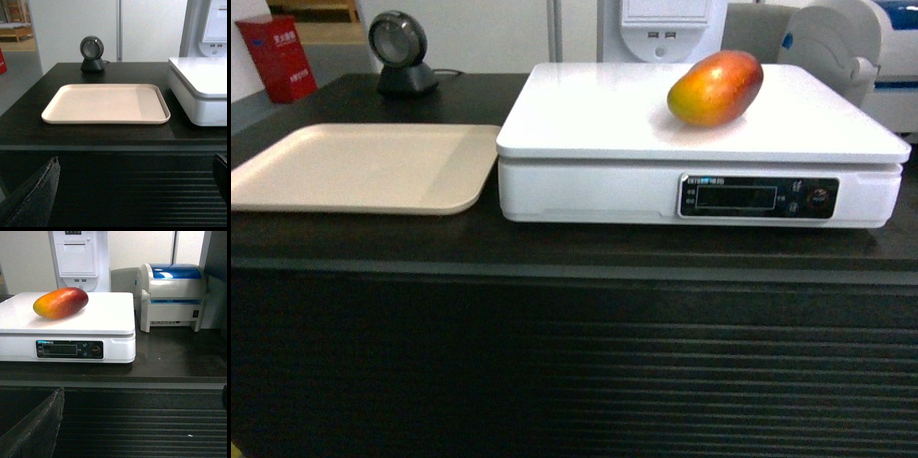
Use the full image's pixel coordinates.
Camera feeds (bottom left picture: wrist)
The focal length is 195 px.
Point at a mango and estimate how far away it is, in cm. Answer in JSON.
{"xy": [60, 302], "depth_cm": 37.7}
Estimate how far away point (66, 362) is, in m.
0.41
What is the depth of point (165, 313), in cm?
52.5
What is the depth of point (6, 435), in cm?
6.7
